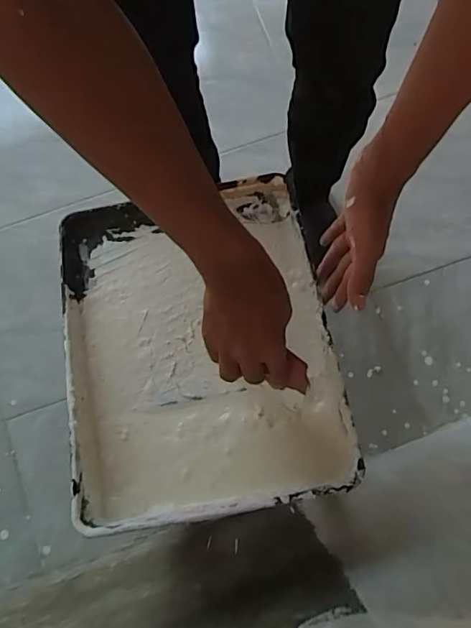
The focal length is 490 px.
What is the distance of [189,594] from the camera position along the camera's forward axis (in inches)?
22.93

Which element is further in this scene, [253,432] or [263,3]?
[263,3]

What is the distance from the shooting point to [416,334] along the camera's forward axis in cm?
98.8

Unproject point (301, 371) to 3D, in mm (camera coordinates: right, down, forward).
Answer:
(62, 53, 456)

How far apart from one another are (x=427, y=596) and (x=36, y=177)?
1011 mm

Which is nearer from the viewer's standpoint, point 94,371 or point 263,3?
point 94,371

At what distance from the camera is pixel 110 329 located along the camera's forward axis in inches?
21.86

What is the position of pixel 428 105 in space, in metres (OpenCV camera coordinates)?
(0.130, -0.141, 0.329)

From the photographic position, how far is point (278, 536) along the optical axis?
668 millimetres

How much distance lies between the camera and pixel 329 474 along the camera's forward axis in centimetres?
50.1

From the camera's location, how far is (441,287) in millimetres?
1006

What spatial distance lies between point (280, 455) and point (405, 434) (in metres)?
0.528

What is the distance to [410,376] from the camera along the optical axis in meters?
0.976

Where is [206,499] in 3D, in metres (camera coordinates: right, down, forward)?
(-0.030, 0.192, 0.504)

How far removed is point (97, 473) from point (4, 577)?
1.920 ft

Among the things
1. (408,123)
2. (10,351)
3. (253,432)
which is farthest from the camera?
(10,351)

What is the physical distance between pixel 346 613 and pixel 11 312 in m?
0.859

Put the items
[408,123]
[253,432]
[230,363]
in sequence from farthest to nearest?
[253,432] → [230,363] → [408,123]

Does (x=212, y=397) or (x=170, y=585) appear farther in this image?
(x=170, y=585)

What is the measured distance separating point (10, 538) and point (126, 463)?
582 mm

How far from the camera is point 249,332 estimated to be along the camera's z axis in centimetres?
40.7

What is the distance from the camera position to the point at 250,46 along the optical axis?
3.649 ft

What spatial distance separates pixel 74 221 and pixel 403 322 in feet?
2.263
